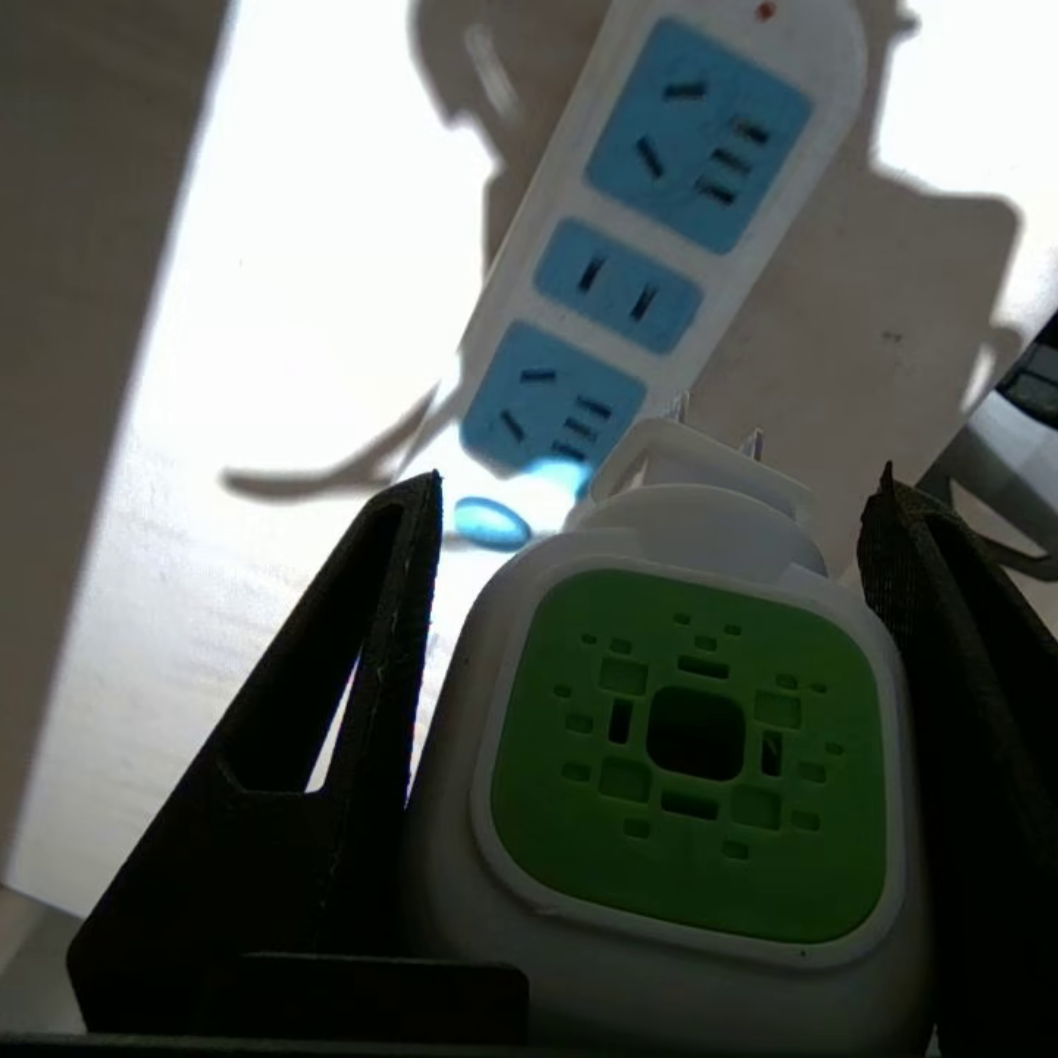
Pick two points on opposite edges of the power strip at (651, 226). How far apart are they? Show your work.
Actual size ~ 5.2 cm
Edges: (534, 173), (759, 276)
Size in the image = sqrt((759 - 534)**2 + (276 - 173)**2) = 247 px
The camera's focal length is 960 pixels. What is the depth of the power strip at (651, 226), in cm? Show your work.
Distance from the camera = focal length * actual size / size in the image = 960 * 5.2 / 247 = 20.2 cm
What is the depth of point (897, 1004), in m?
0.076
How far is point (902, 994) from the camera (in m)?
0.077
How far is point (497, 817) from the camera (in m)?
0.079
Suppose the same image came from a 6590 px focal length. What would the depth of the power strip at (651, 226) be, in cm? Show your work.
Distance from the camera = focal length * actual size / size in the image = 6590 * 5.2 / 247 = 138.7 cm
